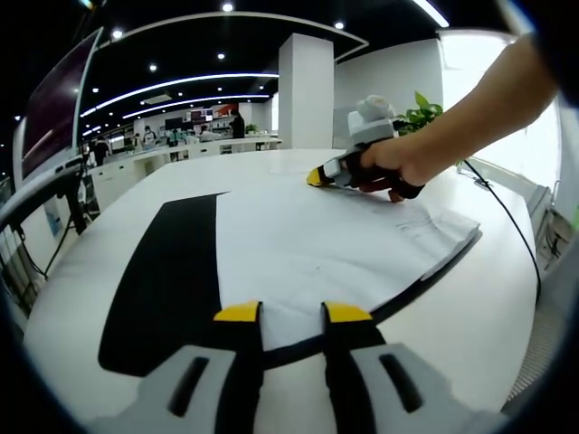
### What's the range from the camera to the spot at pixel 365,221? Tell me briefly.
Estimated at 220 mm.

### What's the range from the camera to the spot at pixel 226,94? Tell me briefly.
Estimated at 5239 mm.

### What's the range from the camera to the spot at pixel 355,330? Tell me briefly.
Estimated at 69 mm.

### What's the range from the camera to the spot at pixel 189,165? Tell me briefly.
Estimated at 691 mm.

### What's the range from the camera to the spot at pixel 391,159? Tell me briefly.
Estimated at 211 mm.

